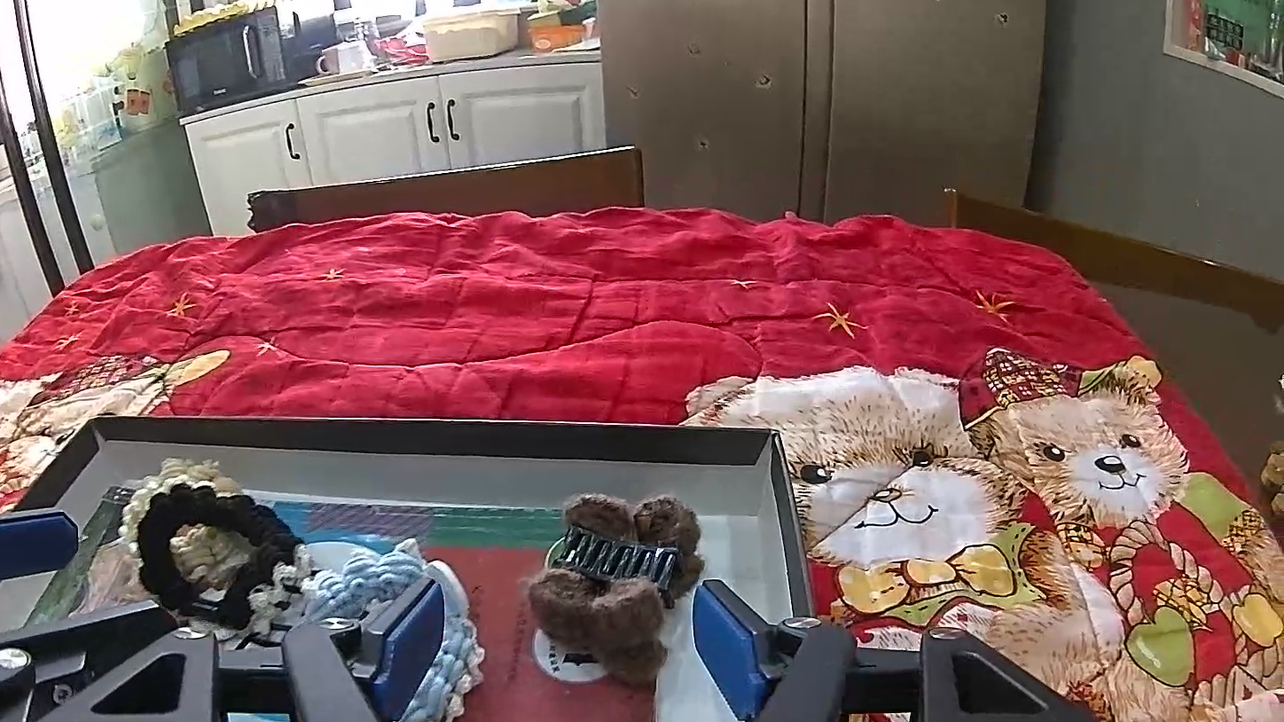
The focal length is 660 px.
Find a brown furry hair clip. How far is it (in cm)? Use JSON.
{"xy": [611, 619], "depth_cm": 17.6}
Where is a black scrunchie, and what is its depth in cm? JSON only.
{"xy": [177, 507], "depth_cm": 20.6}
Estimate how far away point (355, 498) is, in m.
0.26
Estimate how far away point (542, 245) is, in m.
0.46
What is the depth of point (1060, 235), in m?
0.50
